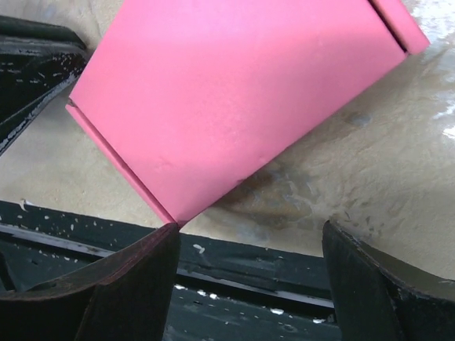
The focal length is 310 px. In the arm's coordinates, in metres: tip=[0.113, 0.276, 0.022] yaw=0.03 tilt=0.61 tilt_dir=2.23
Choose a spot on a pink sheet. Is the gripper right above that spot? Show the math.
Pink sheet: at (192, 93)
Spot straight below the gripper: (261, 216)
Gap right in the picture ≈ -0.018 m
Gap up in the picture ≈ 0.064 m
Picture right, in the arm's axes = (cos(yaw), sin(yaw)) = (cos(0.03), sin(0.03)) = (1.000, 0.030)
Picture up, in the arm's axes = (-sin(yaw), cos(yaw)) = (-0.030, 1.000)
Move = gap right × picture right + gap up × picture up = -0.018 × (1.000, 0.030) + 0.064 × (-0.030, 1.000) = (-0.020, 0.063) m
Target = tip + move = (0.113, 0.276) + (-0.020, 0.063) = (0.093, 0.339) m
Distance to move = √((-0.020)² + 0.063²) = 0.066 m
Lined up (within 0.02 m)? 0.066 ≥ 0.02, so no
